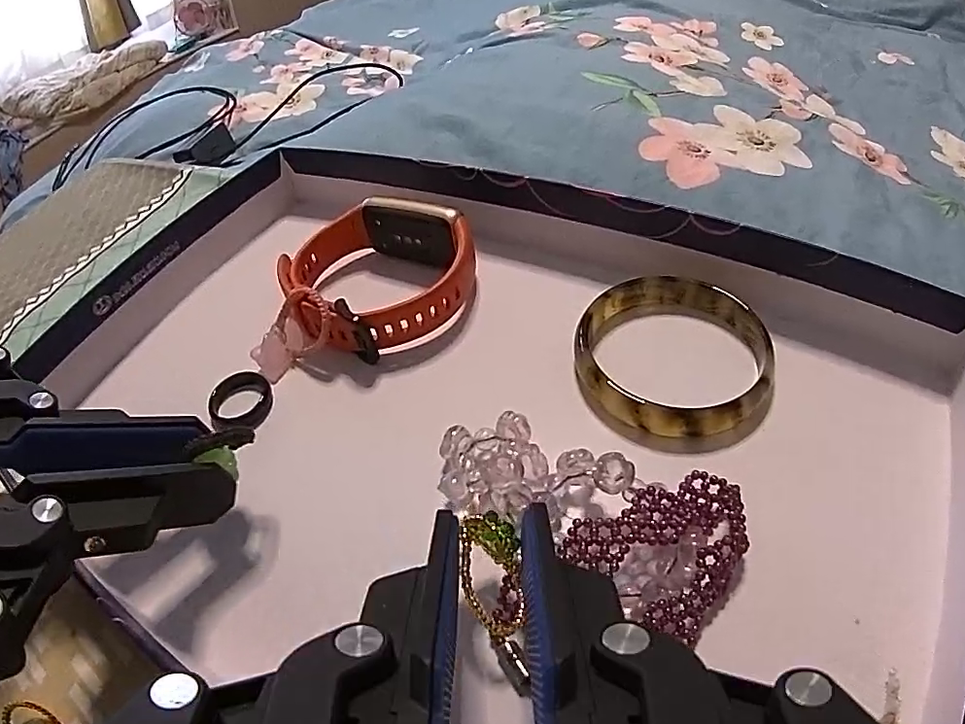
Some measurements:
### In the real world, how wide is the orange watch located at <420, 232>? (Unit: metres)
0.065 metres

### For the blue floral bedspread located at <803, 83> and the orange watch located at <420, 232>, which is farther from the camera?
It would be the blue floral bedspread.

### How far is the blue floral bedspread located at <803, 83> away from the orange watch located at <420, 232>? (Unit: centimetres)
About 58.4 centimetres apart.

